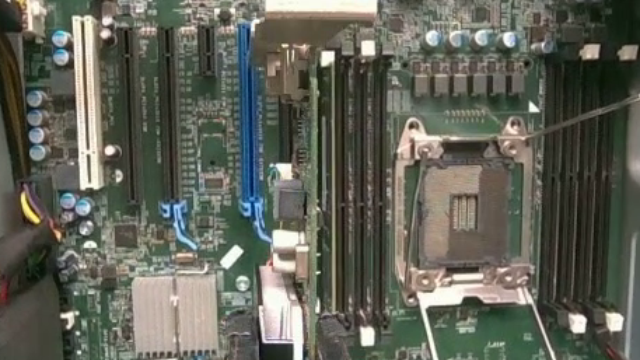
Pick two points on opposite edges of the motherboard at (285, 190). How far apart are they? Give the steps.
True size: about 30.5 cm
Opposite edges: (59, 211), (621, 161)
Size in pixels = sqrt((621 - 59)^2 + (211 - 161)^2) = 564 px
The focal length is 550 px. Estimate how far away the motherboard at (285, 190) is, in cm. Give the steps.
Distance = focal length * true size / size in pixels = 550 * 30.5 / 564 = 29.7 cm
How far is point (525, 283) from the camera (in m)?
0.302
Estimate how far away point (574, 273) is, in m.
0.304
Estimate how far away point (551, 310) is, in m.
0.297
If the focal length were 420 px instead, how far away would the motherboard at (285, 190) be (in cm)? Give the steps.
Distance = focal length * true size / size in pixels = 420 * 30.5 / 564 = 22.7 cm
